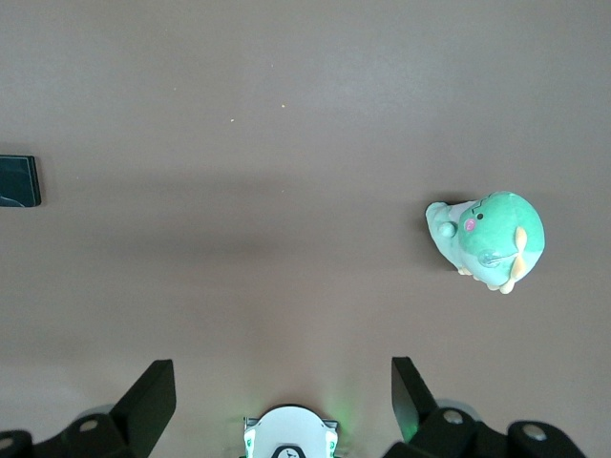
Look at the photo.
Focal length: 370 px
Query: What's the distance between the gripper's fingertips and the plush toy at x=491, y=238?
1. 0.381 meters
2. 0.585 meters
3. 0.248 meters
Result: 1
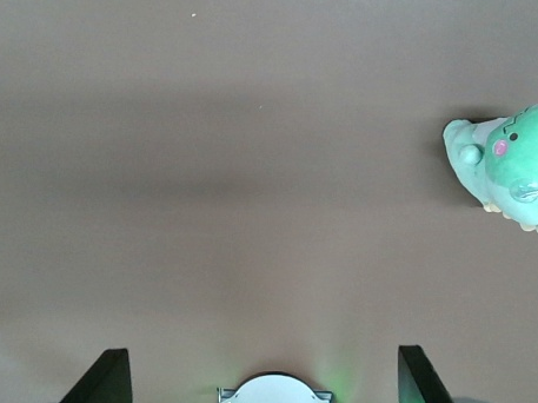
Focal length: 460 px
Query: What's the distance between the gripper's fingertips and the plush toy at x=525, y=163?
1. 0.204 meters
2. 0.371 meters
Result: 2
